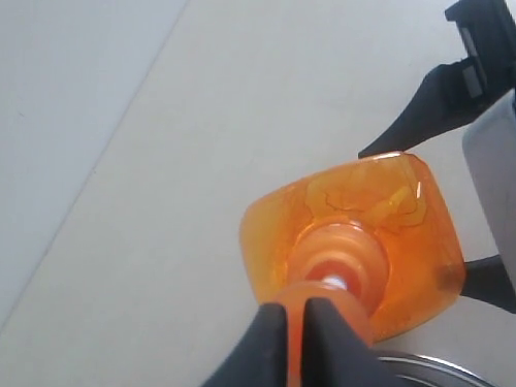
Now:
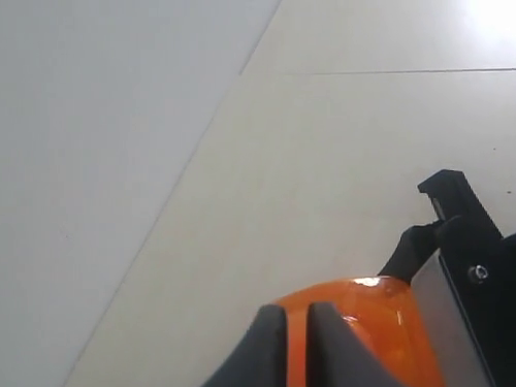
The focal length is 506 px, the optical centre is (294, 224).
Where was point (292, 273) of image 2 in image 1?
[285, 166]
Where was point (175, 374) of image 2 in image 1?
[155, 270]
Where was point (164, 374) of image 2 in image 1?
[143, 270]
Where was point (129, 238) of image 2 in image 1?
[98, 123]
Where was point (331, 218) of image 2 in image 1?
[329, 106]
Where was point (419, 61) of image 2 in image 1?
out of view
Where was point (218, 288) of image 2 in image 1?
[201, 180]
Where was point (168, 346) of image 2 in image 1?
[147, 241]
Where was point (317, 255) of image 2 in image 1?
[313, 147]
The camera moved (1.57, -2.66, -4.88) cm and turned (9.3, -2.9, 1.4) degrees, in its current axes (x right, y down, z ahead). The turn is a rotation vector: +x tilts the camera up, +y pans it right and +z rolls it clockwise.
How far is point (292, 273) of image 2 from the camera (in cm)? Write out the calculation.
Same point in image 1: (285, 166)
Lens distortion: small
With the camera's turn undone = (285, 166) rotated by (-9.3, 2.9, -1.4) degrees = (310, 248)
Disparity in y = 248 - 273 = -25 px
Pixels from centre = 248 - 224 = 24 px
Depth = (focal length * move down - pixels from centre * move ahead) / disparity = (506 * (-2.66) - 24 * (-4.88)) / (-25) = (-1345.96 - (-117.12)) / (-25) = -1228.84 / (-25) = 49.2 cm
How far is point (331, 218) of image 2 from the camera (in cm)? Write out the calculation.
Same point in image 1: (329, 106)
Lens distortion: small
With the camera's turn undone = (329, 106) rotated by (-9.3, 2.9, -1.4) degrees = (352, 189)
Disparity in y = 189 - 218 = -29 px
Pixels from centre = 189 - 224 = -35 px
Depth = (focal length * move down - pixels from centre * move ahead) / disparity = (506 * (-2.66) - (-35) * (-4.88)) / (-29) = (-1345.96 - 170.8) / (-29) = -1516.76 / (-29) = 52.3 cm
